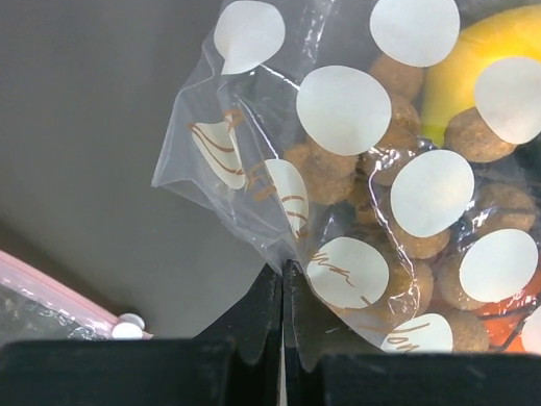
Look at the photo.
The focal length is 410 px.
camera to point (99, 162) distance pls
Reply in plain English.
The z-distance from the camera to point (99, 162) is 0.214m.
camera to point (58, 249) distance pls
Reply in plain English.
The z-distance from the camera to point (58, 249) is 0.222m.
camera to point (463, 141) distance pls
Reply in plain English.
The z-distance from the camera to point (463, 141) is 0.143m.
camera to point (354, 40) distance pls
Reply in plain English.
The z-distance from the camera to point (354, 40) is 0.149m.
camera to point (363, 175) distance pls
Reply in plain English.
The z-distance from the camera to point (363, 175) is 0.145m.
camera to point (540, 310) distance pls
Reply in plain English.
The z-distance from the camera to point (540, 310) is 0.157m.
